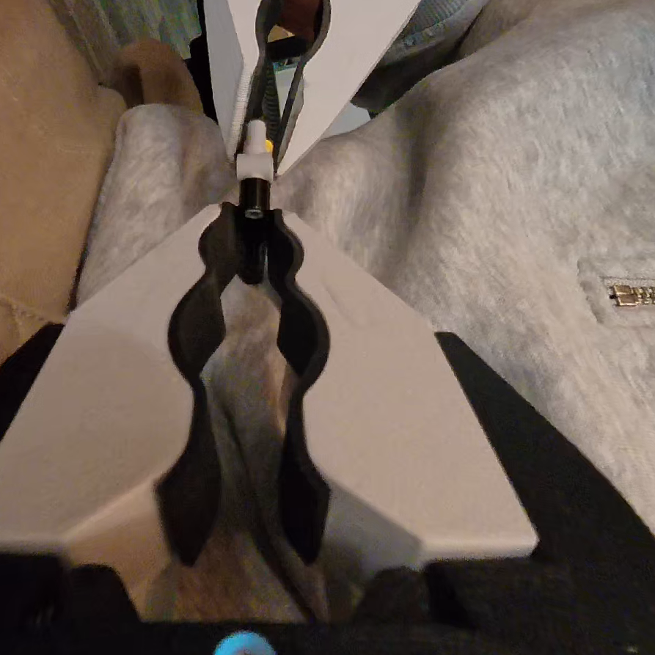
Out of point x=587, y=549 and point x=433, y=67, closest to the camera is point x=587, y=549.
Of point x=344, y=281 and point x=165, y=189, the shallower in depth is point x=344, y=281.
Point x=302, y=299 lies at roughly 0.101 m from the camera.
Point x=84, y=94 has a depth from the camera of 0.209 m.
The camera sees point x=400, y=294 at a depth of 0.175 m.
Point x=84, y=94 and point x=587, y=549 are 0.216 m apart.
